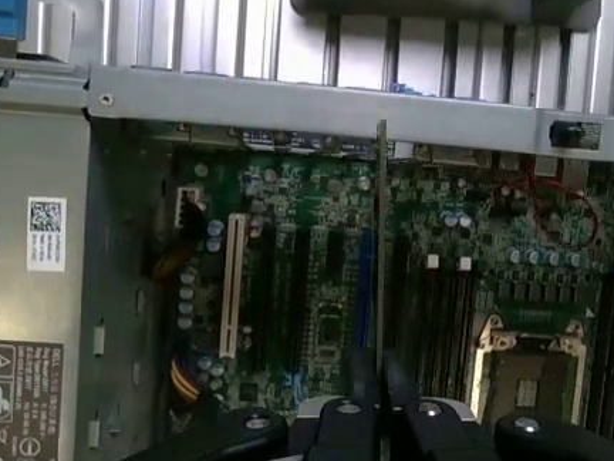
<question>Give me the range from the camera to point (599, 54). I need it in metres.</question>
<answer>0.371 m</answer>
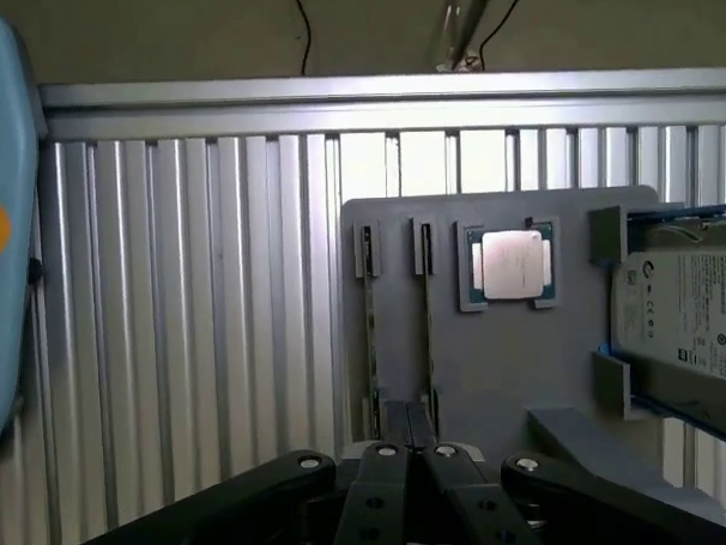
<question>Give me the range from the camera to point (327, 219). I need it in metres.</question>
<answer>0.315 m</answer>
